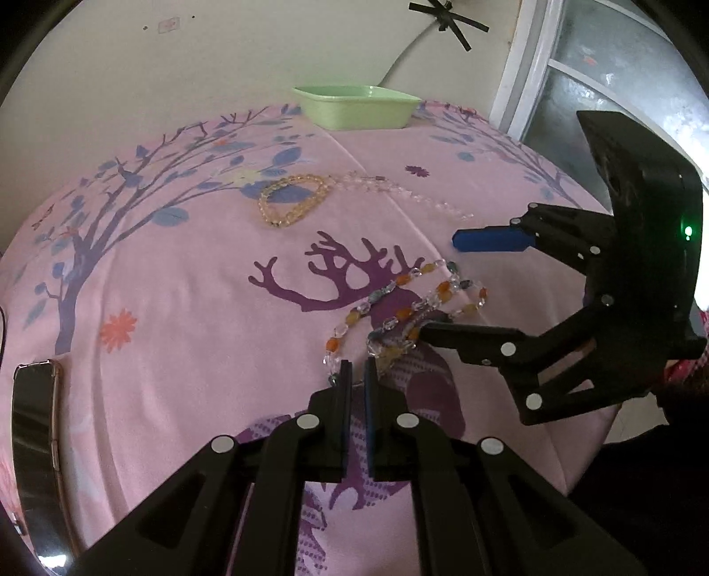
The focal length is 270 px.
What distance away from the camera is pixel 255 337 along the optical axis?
0.137 m

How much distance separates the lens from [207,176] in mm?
231

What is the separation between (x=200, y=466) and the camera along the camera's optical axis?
0.180 feet

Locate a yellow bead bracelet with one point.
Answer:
[291, 204]

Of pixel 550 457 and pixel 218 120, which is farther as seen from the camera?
pixel 218 120

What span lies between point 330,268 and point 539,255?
193mm

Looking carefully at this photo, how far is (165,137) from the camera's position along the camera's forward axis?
0.315m

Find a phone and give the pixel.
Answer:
[34, 448]

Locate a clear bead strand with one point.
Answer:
(391, 187)

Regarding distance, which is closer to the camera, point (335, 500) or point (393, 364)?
point (335, 500)

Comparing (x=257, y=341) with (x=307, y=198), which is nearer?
(x=257, y=341)

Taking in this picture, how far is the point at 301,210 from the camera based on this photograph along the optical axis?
7.91 inches

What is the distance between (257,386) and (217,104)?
0.469 m

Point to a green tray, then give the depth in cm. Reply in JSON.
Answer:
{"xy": [356, 107], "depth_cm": 29.6}

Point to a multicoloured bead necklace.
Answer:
(404, 314)

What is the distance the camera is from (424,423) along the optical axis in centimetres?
7.7

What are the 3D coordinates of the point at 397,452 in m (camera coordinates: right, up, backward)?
(0.013, -0.044, -0.071)

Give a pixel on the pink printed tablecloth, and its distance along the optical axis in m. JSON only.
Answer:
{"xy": [177, 310], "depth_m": 0.140}

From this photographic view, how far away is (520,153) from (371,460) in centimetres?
56.8

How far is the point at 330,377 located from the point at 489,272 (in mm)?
138

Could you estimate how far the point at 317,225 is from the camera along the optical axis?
19.2 cm

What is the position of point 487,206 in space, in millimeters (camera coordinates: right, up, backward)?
(134, 97, -240)

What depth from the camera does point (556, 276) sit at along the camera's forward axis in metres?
0.197
